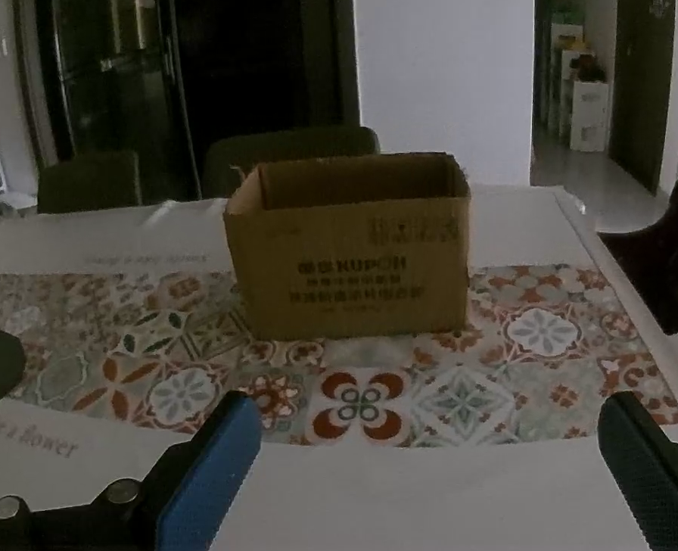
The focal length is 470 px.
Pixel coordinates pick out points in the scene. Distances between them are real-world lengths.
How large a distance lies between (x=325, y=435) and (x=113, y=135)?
191.3 centimetres

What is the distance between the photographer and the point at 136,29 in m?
1.580

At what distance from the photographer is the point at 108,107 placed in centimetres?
176.8

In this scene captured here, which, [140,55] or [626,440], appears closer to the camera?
[626,440]

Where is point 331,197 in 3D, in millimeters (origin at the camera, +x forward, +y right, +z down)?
(549, -10, -91)

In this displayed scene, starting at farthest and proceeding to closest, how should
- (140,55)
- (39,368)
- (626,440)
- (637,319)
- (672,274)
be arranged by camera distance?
(140,55), (672,274), (39,368), (637,319), (626,440)

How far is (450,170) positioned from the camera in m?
0.492

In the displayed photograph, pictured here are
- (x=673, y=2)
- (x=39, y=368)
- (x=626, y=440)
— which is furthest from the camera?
(x=673, y=2)

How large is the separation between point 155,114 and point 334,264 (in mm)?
1653

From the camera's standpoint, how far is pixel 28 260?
790 mm

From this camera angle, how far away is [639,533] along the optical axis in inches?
9.28

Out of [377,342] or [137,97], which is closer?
[377,342]

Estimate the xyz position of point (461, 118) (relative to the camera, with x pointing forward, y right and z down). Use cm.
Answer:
(146.2, 39.9, -52.8)

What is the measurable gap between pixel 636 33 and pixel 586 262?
297.0cm

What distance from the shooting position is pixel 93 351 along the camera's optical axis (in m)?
0.514

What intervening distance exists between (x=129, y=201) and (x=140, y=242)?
0.839 ft

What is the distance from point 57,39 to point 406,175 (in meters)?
1.967

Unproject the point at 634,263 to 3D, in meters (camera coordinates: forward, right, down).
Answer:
(0.646, 0.473, -0.017)

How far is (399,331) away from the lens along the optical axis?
0.473m

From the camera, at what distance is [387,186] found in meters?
0.535

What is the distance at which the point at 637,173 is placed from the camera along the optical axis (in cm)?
263.5

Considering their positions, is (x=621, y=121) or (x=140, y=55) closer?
(x=140, y=55)

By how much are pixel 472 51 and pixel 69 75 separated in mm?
1712
